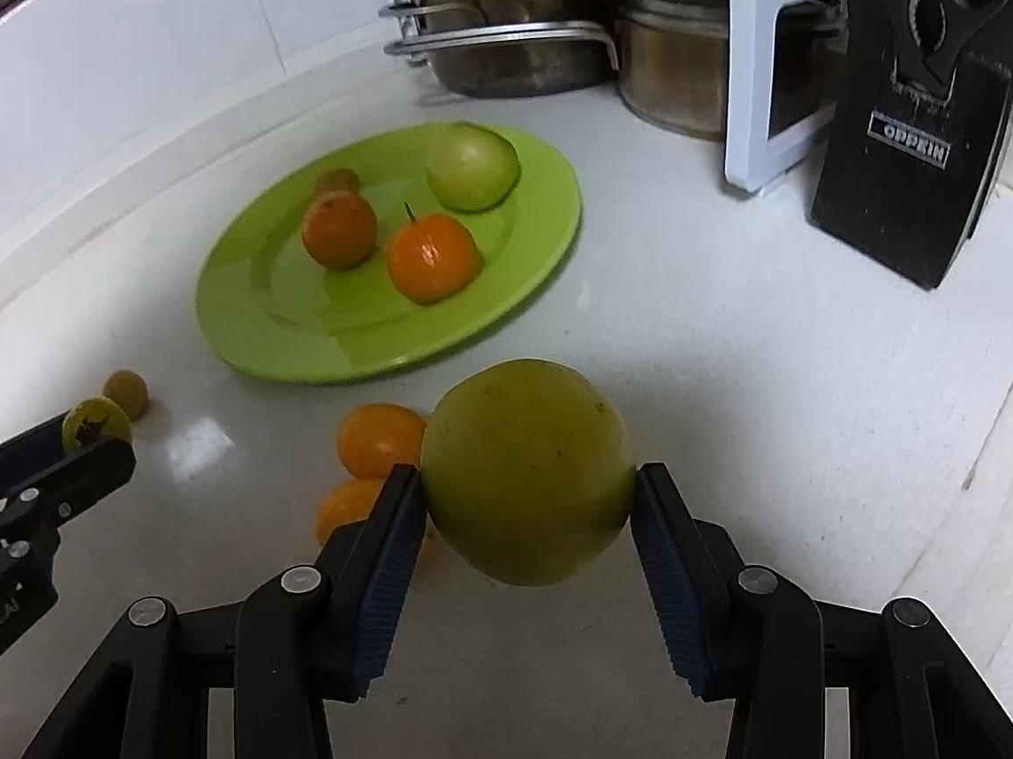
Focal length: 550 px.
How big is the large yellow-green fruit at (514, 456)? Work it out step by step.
Real span ≈ 4.8 cm
Edges: (454, 386), (598, 555)
Span in pixels = sqrt((598 - 454)^2 + (555 - 386)^2) = 222 px
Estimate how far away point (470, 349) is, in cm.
23.5
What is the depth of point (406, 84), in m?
0.491
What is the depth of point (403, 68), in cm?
52.0
